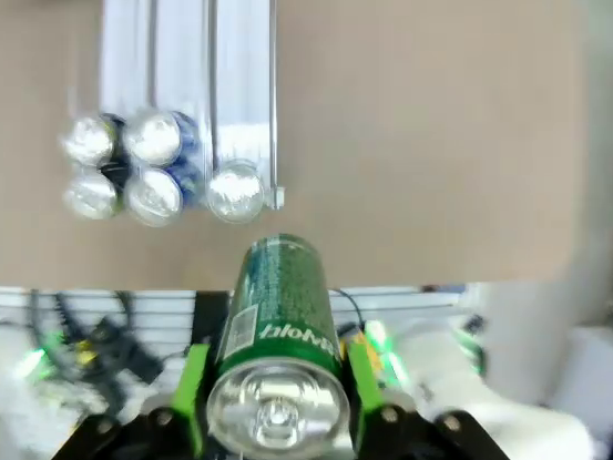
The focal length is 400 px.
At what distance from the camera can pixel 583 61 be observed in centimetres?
137.5

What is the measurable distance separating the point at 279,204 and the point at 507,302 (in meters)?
1.436

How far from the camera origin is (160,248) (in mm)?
503

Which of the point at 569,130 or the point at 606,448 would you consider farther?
the point at 606,448

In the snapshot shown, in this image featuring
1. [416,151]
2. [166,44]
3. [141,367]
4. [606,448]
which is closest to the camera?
[166,44]

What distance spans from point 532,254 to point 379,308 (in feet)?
0.931

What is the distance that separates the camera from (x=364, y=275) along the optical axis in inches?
21.12

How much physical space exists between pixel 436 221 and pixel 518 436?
0.993ft

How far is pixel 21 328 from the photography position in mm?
637

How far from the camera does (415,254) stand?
0.537 meters

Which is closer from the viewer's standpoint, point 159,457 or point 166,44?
point 159,457

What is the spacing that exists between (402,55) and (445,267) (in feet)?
0.958

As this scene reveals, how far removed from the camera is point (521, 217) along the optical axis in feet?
1.772

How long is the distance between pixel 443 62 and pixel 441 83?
0.029 meters

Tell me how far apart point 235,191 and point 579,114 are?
538 mm

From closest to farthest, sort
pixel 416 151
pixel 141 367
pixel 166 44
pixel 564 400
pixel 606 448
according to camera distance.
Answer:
pixel 166 44 → pixel 416 151 → pixel 141 367 → pixel 606 448 → pixel 564 400

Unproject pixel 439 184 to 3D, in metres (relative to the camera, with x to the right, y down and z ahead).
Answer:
(0.177, -0.061, 0.517)

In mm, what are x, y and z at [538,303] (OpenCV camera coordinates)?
(1047, 321, 1594)

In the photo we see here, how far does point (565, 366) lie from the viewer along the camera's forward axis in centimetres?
167.1

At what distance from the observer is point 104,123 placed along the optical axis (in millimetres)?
346

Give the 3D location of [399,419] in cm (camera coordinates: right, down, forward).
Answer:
(2.5, 5.0, 9.7)

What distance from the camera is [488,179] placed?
52.2 centimetres
